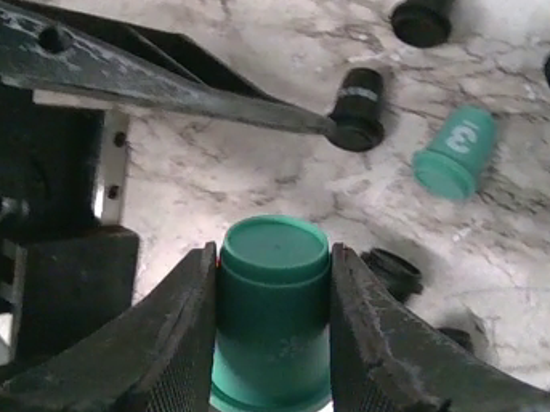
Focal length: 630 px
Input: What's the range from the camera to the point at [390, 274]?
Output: Roughly 0.306 m from the viewpoint.
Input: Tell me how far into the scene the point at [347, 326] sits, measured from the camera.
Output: I'd estimate 0.099 m.
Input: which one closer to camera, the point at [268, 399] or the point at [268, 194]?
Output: Pretty sure it's the point at [268, 399].
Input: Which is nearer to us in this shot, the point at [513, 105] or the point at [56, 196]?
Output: It looks like the point at [56, 196] is nearer.
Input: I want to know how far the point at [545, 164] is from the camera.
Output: It's 0.320 m away.
